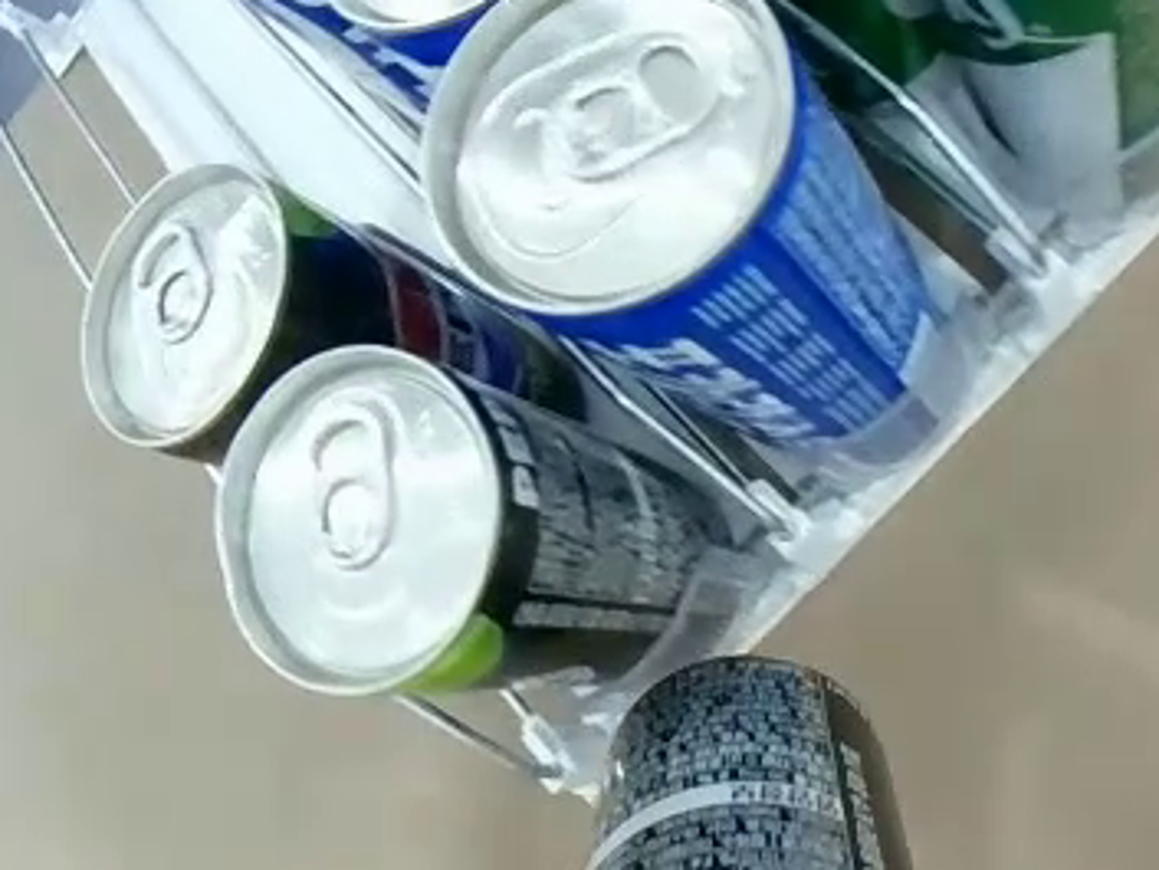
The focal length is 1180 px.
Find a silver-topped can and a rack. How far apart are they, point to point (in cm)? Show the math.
Silver-topped can: at (425, 533), depth ≈ 16.7 cm
Rack: at (270, 100), depth ≈ 33.5 cm
Offset in the image plane ≈ 18.4 cm
Depth offset = 33.5 - 16.7 = 16.8 cm
Distance = sqrt(offset in the image plane^2 + depth offset^2) = sqrt(18.4^2 + 16.8^2) = 24.9 cm
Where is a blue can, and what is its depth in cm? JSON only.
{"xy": [651, 182], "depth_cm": 14.1}
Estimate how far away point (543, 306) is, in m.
0.145
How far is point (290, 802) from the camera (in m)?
0.321
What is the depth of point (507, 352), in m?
0.243
